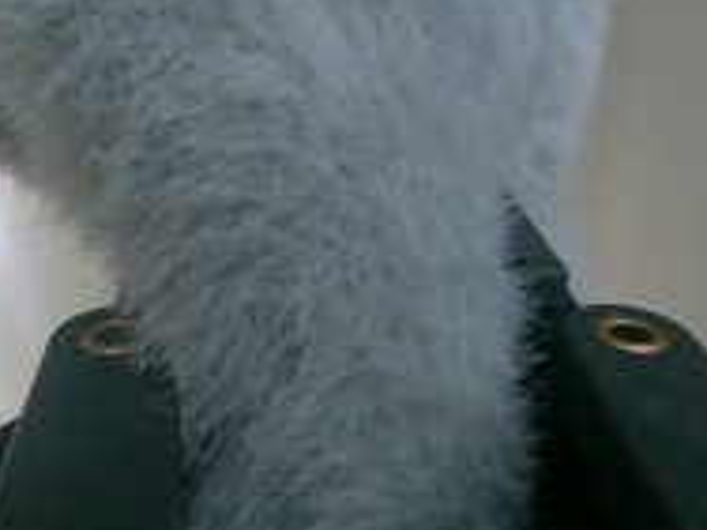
If I'm looking through this camera, how far away is point (x=54, y=272)?
A. 25.2 inches
B. 14.4 inches
C. 44.2 inches
D. 8.2 inches
D
What is the true 3D distance from point (x=223, y=28) to point (x=9, y=276)?
A. 14.9 inches
B. 6.0 inches
C. 3.8 inches
D. 9.5 inches
B
Please verify whether the lens is less than 1.2 inches from point (x=223, y=28).
A. No
B. Yes
A
Which one is less deep in the scene, point (x=490, y=419) or point (x=9, y=276)?
A. point (x=9, y=276)
B. point (x=490, y=419)
B
From where this photo was taken, how far away is point (x=246, y=73)?
A. 6.1 inches
B. 1.4 inches
C. 2.9 inches
D. 13.0 inches
C
Point (x=84, y=340) is how far from the camera?
A. 6.1 inches
B. 3.1 inches
C. 1.6 inches
B
In three-dimensional space, how far apart are point (x=291, y=475) and point (x=490, y=419)?
0.8 inches
Say the depth of point (x=291, y=475).
A. 2.7 inches
B. 1.3 inches
A
